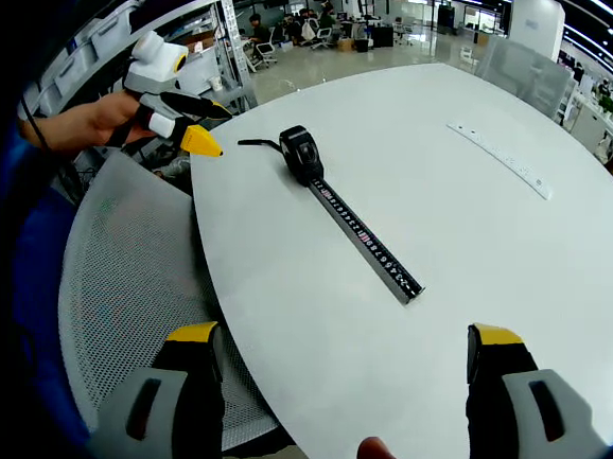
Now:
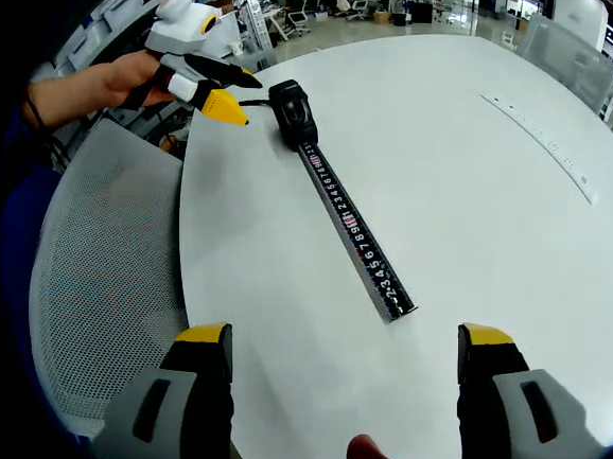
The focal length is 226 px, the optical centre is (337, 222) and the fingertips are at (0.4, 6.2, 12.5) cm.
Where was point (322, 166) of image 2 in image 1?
[333, 198]
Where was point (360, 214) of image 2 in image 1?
[370, 231]
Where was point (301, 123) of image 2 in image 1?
[312, 164]
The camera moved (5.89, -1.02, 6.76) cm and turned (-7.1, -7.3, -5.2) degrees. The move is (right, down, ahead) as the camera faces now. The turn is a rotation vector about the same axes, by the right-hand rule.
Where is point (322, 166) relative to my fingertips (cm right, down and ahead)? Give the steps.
In image 1: (333, 198)
Lens distortion: small
Without the rotation = (333, 198) rotated by (7.1, 7.3, 5.2) degrees = (366, 170)
Parallax in x = 366 - 322 = 44 px
Pixels from centre = 366 - 337 = 29 px
Depth = (focal length * move right - pixels from centre * move ahead) / parallax = (226 * 5.89 - 29 * 6.76) / 44 = (1331.14 - 196.04) / 44 = 1135.1 / 44 = 25.8 cm
Right of the camera = (x - centre x) * depth / focal length = (322 - 337) * 25.8 / 226 = -1.7 cm
Down from the camera = (y - centre y) * depth / focal length = (166 - 222) * 25.8 / 226 = -6.4 cm
From the fingertips = (right, down, depth) - fingertips = (-1.7, -6.4, 25.8) - (0.4, 6.2, 12.5) = (-2.1, -12.6, 13.3) cm
Between the fingers? no
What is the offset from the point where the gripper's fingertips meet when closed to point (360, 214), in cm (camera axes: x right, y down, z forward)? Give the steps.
In image 1: (370, 231)
Lens distortion: small
Without the rotation = (370, 231) rotated by (7.1, 7.3, 5.2) degrees = (401, 207)
Parallax in x = 401 - 360 = 41 px
Pixels from centre = 401 - 337 = 64 px
Depth = (focal length * move right - pixels from centre * move ahead) / parallax = (226 * 5.89 - 64 * 6.76) / 41 = (1331.14 - 432.64) / 41 = 898.5 / 41 = 21.9 cm
Right of the camera = (x - centre x) * depth / focal length = (360 - 337) * 21.9 / 226 = 2.2 cm
Down from the camera = (y - centre y) * depth / focal length = (214 - 222) * 21.9 / 226 = -0.8 cm
From the fingertips = (right, down, depth) - fingertips = (2.2, -0.8, 21.9) - (0.4, 6.2, 12.5) = (1.8, -7.0, 9.4) cm
Between the fingers? no
